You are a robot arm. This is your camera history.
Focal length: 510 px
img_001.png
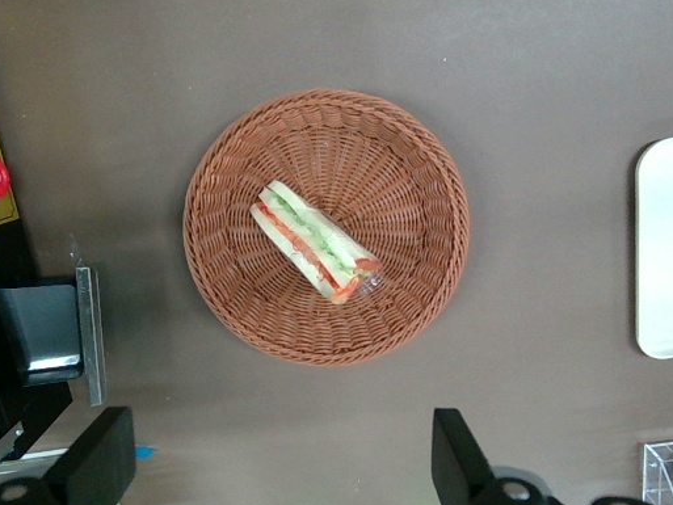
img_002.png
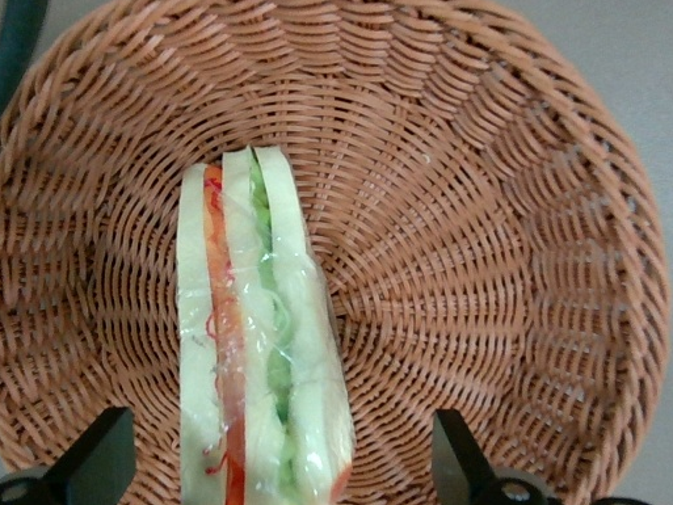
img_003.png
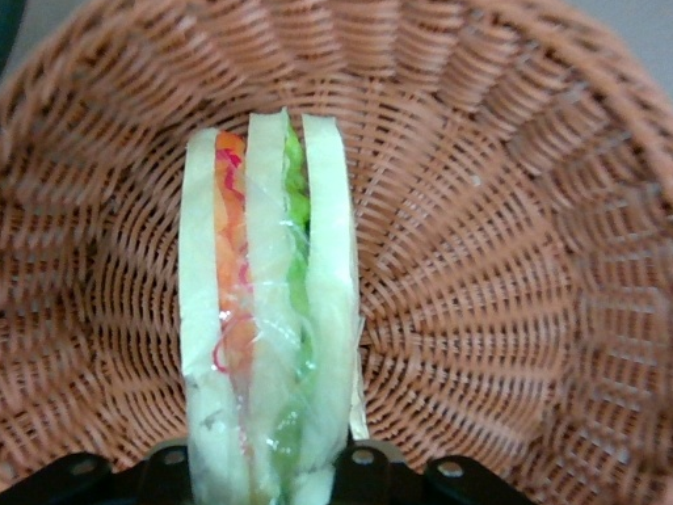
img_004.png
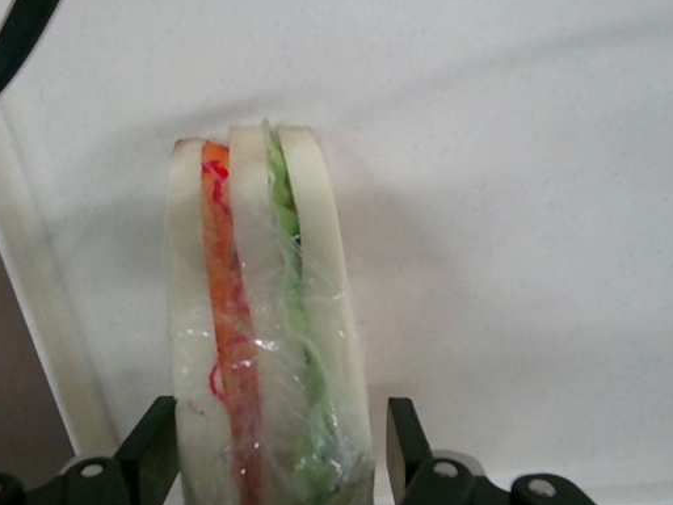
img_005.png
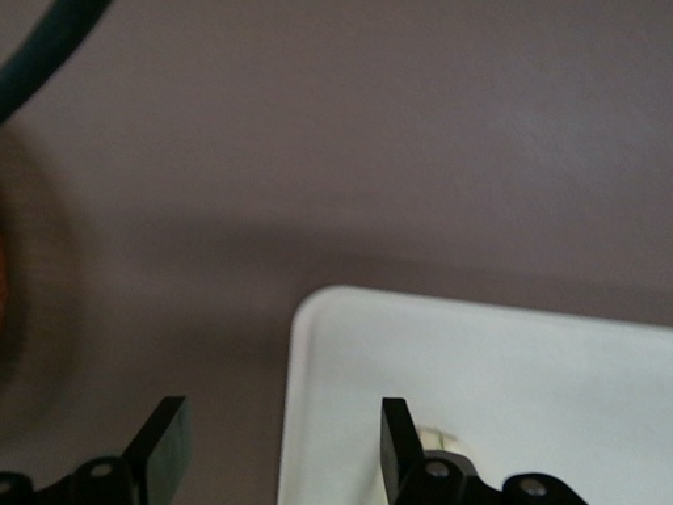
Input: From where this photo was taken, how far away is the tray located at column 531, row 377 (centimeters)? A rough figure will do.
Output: 32 centimeters.
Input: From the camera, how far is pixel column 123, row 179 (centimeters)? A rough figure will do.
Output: 35 centimeters.
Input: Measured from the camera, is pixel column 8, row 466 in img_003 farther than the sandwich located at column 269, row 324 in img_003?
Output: Yes.
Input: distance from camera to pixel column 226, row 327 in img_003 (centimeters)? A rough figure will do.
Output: 12 centimeters.
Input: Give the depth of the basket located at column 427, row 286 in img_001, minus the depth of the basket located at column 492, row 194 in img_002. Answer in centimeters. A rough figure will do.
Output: 32 centimeters.
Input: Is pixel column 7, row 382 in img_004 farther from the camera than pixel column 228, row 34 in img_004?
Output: Yes.
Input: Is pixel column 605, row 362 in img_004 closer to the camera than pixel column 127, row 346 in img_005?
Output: Yes.
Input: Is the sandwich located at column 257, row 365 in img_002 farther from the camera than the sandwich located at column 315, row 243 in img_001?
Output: No.
